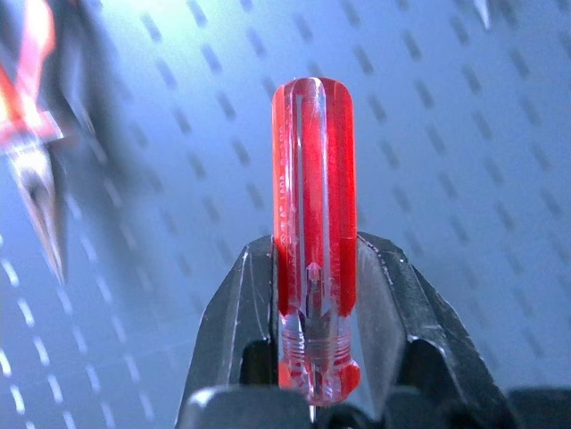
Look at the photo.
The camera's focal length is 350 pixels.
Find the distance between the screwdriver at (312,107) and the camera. approximately 9.2 centimeters
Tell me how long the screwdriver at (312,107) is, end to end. approximately 8.9 centimeters
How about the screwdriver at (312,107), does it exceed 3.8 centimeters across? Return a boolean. false
